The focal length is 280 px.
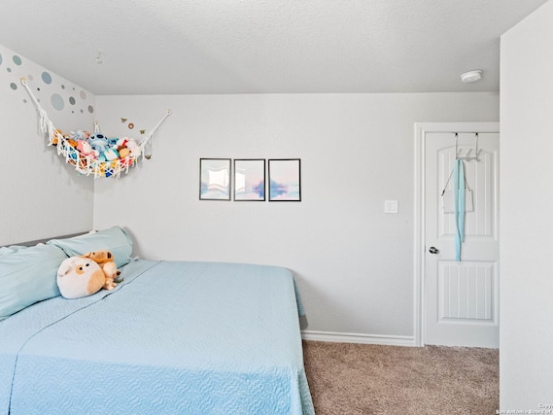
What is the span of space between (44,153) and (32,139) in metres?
0.14

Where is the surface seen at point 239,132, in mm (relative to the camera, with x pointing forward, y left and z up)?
(2715, 365, 736)

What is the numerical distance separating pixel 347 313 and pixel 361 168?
1.40m

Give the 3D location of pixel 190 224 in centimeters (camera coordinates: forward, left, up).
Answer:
(275, 86, -18)

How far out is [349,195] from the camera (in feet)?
8.81

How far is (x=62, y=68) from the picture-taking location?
7.12ft

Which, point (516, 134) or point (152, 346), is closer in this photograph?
point (152, 346)

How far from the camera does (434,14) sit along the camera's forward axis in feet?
5.01

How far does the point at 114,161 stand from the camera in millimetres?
2434

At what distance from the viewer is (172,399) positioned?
45.7 inches

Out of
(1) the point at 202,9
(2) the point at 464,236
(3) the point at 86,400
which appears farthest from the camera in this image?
(2) the point at 464,236

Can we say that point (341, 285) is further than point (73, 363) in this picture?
Yes

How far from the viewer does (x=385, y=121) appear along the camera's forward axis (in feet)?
8.71

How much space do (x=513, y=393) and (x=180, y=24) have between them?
284 cm

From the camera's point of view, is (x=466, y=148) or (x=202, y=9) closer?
(x=202, y=9)

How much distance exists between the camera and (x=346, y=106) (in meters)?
2.66

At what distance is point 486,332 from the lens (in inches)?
104

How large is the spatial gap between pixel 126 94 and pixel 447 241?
3415 mm

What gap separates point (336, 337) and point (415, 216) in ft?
4.54

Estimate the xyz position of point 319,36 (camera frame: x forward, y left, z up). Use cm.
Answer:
(171, -26, 105)

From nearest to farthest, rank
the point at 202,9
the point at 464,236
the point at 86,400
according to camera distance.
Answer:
the point at 86,400 → the point at 202,9 → the point at 464,236

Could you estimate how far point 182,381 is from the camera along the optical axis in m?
1.17

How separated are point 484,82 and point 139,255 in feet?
11.5
